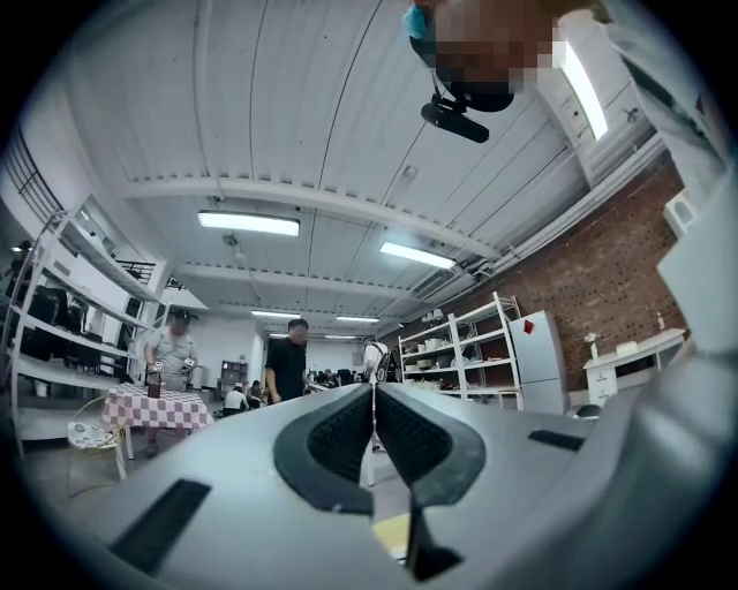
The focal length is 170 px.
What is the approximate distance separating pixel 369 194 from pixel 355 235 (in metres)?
0.701

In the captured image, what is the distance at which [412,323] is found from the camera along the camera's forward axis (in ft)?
16.463

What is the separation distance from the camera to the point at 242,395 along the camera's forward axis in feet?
9.062

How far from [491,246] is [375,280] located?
2342mm

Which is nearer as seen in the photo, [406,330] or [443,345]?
[443,345]

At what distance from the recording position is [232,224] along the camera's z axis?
4.940 feet

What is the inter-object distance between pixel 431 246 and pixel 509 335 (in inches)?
70.32

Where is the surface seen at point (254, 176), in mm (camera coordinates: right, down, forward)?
(-1244, -1285, 1412)

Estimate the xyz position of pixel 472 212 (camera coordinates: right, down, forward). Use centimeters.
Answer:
(136.1, -115.7, 202.5)

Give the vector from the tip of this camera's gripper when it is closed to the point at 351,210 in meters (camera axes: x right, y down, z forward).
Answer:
(-0.233, -1.016, 1.670)

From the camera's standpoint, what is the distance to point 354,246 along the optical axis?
2.613 metres

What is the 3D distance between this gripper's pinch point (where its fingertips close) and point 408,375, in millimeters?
5054

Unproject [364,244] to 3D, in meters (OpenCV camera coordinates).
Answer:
(-0.103, -0.817, 2.606)

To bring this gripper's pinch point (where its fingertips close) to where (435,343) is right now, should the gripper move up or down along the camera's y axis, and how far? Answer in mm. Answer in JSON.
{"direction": "down", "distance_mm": 917}

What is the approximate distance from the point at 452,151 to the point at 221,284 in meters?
4.783

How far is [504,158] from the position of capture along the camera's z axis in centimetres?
128.1

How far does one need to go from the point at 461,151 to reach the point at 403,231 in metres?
1.257

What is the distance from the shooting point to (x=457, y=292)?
3672mm

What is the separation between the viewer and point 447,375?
11.543 feet

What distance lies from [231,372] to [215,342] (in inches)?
41.44

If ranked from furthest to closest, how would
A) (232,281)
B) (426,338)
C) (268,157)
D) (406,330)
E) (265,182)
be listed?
(406,330)
(426,338)
(232,281)
(265,182)
(268,157)

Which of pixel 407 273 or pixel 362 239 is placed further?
pixel 407 273

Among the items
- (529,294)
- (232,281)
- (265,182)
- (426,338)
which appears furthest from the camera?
(426,338)

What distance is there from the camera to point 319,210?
1962 mm

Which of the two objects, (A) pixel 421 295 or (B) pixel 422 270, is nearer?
(B) pixel 422 270

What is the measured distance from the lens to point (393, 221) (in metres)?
1.972

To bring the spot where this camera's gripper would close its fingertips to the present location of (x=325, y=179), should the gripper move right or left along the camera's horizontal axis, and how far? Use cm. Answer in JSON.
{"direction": "left", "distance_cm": 49.0}
